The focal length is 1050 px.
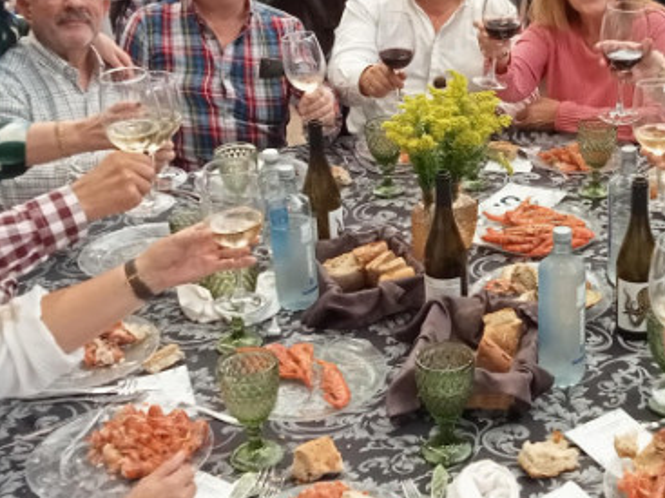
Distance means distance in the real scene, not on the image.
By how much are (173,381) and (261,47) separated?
147cm

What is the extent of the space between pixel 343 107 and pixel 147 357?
1.68 m

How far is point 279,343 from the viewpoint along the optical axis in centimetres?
206

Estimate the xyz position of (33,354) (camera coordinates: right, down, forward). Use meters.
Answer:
(-0.51, 0.18, 1.96)

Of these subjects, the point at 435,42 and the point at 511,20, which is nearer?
the point at 511,20

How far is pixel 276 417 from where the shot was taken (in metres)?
1.85

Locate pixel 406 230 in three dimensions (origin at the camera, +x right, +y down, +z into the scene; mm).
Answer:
(172, -41, 2377)

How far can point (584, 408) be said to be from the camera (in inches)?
69.6

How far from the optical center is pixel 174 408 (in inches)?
74.6

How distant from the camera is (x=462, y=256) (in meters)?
2.05

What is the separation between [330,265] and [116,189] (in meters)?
0.46

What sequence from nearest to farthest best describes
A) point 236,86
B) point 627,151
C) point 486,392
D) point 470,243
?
point 486,392, point 470,243, point 627,151, point 236,86

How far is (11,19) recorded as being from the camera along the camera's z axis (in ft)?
10.9

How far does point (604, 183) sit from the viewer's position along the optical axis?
2.53m

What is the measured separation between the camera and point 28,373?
1.97 m

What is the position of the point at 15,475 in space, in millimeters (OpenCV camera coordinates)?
(-500, 364, 1811)

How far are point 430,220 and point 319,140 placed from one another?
380 millimetres

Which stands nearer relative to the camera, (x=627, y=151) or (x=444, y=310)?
(x=444, y=310)

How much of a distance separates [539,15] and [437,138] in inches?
51.3

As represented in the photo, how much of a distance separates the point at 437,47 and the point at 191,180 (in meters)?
1.06

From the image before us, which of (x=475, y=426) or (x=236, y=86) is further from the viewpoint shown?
(x=236, y=86)

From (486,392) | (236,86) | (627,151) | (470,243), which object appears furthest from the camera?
(236,86)

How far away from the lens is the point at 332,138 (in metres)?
3.01
